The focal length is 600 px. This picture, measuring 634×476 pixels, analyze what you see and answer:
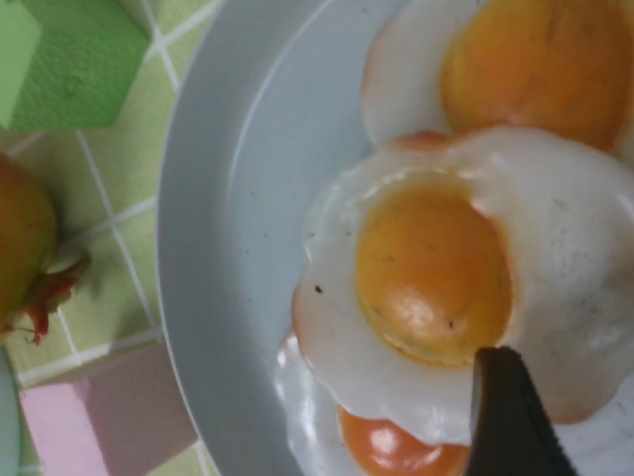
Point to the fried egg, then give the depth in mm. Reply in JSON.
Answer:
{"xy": [432, 278], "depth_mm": 125}

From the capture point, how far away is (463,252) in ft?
0.40

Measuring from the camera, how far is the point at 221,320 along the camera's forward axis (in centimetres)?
18.2

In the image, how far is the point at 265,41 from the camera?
0.16 meters

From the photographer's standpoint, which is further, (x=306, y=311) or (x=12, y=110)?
(x=12, y=110)

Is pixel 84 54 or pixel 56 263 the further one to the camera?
pixel 56 263

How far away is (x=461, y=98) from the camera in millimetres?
127

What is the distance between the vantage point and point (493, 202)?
0.390 feet

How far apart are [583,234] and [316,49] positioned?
3.18 inches

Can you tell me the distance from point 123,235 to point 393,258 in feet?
0.39

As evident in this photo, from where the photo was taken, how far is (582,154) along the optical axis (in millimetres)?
111

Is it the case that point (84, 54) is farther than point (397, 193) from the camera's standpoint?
Yes

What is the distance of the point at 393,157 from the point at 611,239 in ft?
0.16

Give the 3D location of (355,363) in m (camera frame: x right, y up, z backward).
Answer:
(0.009, -0.031, -0.145)

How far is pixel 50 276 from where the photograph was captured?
0.21 metres

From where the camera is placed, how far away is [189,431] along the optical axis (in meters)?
0.21

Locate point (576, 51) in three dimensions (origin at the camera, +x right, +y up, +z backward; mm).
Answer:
(50, 36, -113)

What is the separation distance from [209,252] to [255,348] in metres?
0.03
